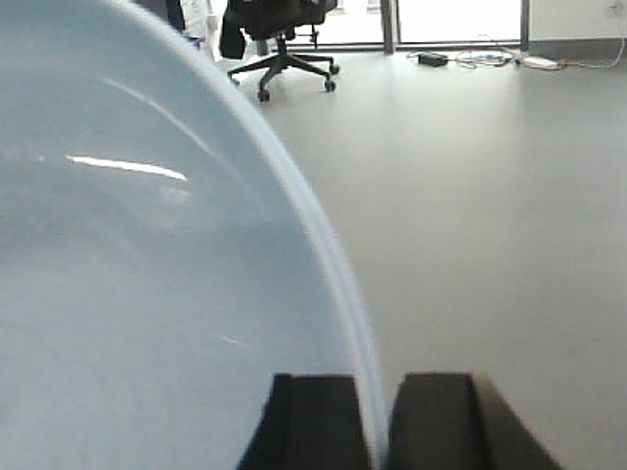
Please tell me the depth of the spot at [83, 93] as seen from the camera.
About 0.153 metres.

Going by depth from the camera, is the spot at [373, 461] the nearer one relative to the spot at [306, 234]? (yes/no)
Yes.

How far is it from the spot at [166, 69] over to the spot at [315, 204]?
About 0.036 metres.

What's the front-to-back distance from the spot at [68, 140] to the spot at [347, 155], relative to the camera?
About 2.966 metres.

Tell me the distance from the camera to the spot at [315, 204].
About 0.138 metres.

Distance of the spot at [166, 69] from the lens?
About 0.141 metres.

